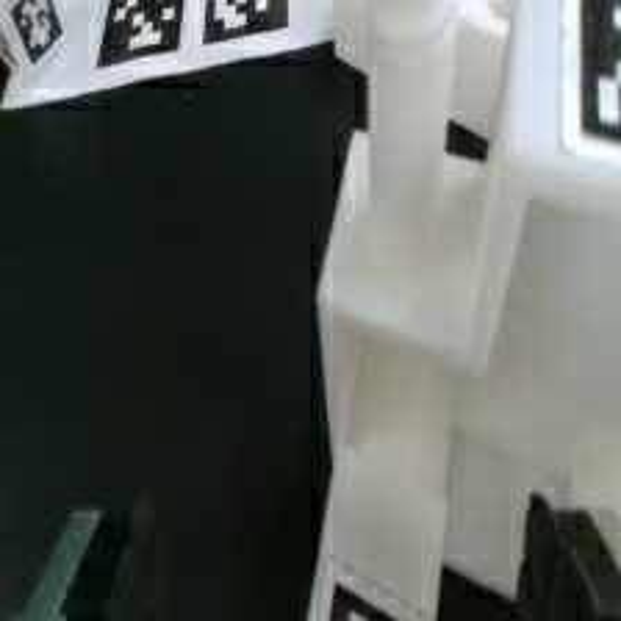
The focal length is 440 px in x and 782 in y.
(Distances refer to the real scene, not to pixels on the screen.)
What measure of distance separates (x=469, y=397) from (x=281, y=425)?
0.066 m

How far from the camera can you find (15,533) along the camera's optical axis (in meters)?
0.158

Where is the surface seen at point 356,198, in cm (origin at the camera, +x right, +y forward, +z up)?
(0.9, 9.8, 1.4)

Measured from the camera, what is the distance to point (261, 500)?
15.2 cm

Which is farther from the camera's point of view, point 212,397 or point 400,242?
point 212,397

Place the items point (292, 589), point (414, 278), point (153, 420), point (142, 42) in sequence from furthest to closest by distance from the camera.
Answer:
1. point (142, 42)
2. point (153, 420)
3. point (292, 589)
4. point (414, 278)

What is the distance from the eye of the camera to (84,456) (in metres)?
0.165

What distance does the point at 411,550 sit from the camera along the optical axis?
4.59 inches

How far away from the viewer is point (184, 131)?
0.723ft

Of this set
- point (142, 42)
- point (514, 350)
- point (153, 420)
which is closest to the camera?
point (514, 350)

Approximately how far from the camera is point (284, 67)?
0.229 meters

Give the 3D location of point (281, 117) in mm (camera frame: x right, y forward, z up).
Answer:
(-17, 216, 52)

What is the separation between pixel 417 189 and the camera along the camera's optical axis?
0.274ft

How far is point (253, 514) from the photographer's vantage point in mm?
151

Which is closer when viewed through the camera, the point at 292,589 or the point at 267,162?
the point at 292,589

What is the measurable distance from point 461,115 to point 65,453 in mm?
182

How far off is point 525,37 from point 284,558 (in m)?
0.112

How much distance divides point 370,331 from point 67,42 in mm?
246

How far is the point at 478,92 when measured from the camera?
0.614 feet

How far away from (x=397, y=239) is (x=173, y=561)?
0.104 m

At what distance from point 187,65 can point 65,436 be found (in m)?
0.126

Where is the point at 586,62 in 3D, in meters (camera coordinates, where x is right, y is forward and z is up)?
(0.041, 0.066, 0.020)

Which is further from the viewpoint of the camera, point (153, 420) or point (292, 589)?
point (153, 420)
